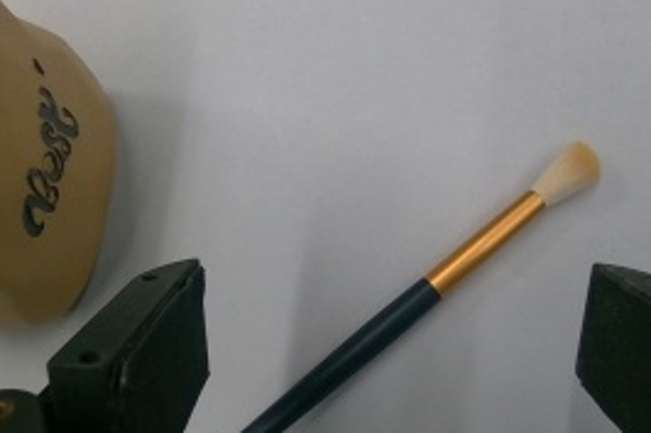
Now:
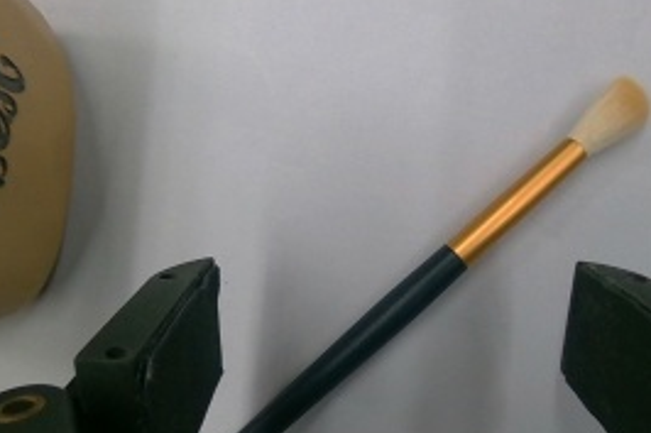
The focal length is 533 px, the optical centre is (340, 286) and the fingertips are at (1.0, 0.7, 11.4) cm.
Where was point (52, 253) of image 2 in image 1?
[85, 273]
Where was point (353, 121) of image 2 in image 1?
[348, 170]
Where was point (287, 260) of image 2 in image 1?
[289, 287]
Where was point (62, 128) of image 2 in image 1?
[104, 167]
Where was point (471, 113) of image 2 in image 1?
[448, 167]
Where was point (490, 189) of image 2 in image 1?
[464, 231]
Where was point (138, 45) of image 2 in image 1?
[172, 104]
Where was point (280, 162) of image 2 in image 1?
[285, 204]
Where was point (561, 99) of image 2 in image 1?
[526, 158]
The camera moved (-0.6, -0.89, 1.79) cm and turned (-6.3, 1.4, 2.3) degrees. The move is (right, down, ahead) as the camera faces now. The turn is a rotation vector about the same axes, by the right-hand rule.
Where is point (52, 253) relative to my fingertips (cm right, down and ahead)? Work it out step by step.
Same point in image 1: (85, 273)
Lens distortion: small
With the camera's turn undone = (85, 273) rotated by (6.3, -1.4, -2.3) degrees = (65, 224)
Shift in y = 224 − 253 = -29 px
Pixels from centre = 224 − 286 = -62 px
Depth = (focal length × move down − pixels from centre × move ahead) / shift = (533 × (-0.89) − (-62) × 1.79) / (-29) = (-474.37 − (-110.98)) / (-29) = -363.39 / (-29) = 12.5 cm
Right of the camera = (x − centre x) × depth / focal length = (52 − 340) × 12.5 / 533 = -6.8 cm
Down from the camera = (y − centre y) × depth / focal length = (253 − 286) × 12.5 / 533 = -0.8 cm
Offset = (right, down, depth) − fingertips = (-6.8, -0.8, 12.5) − (1.0, 0.7, 11.4) = (-7.8, -1.5, 1.1) cm
If I closed now, would that point be between the fingertips? no
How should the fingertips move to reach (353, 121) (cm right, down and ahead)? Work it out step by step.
Same point in image 1: (348, 170)
Lens distortion: small
With the camera's turn undone = (348, 170) rotated by (6.3, -1.4, -2.3) degrees = (329, 107)
Shift in x = 329 − 353 = -24 px
Pixels from centre = 329 − 340 = -11 px
Depth = (focal length × move right − pixels from centre × move ahead) / shift = (533 × (-0.6) − (-11) × 1.79) / (-24) = (-319.8 − (-19.69)) / (-24) = -300.11 / (-24) = 12.5 cm
Right of the camera = (x − centre x) × depth / focal length = (353 − 340) × 12.5 / 533 = 0.3 cm
Down from the camera = (y − centre y) × depth / focal length = (121 − 286) × 12.5 / 533 = -3.9 cm
Offset = (right, down, depth) − fingertips = (0.3, -3.9, 12.5) − (1.0, 0.7, 11.4) = (-0.7, -4.6, 1.1) cm
If I closed now, would that point be between the fingertips? no
